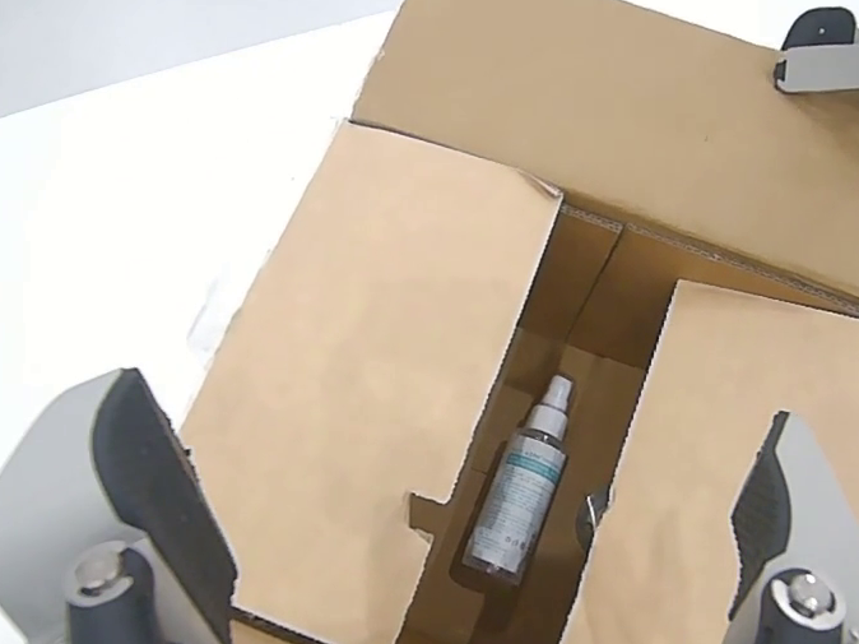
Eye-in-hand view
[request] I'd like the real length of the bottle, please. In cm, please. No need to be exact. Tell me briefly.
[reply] Measured end to end, the bottle is approximately 14 cm.
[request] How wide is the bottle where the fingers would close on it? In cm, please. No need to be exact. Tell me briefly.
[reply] Width-wise, the bottle comes in at 4 cm.
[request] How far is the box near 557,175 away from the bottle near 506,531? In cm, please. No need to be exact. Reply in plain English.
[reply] Straight-line distance, the box near 557,175 to the bottle near 506,531: 20 cm.
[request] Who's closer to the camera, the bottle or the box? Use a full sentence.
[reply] Between the box and the bottle, the nearer to the camera turns out to be the box.
